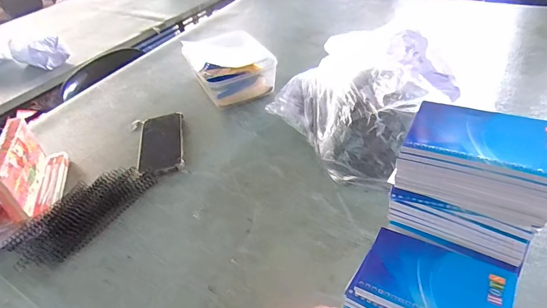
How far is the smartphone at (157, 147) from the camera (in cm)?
69.7
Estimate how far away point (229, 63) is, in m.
0.80
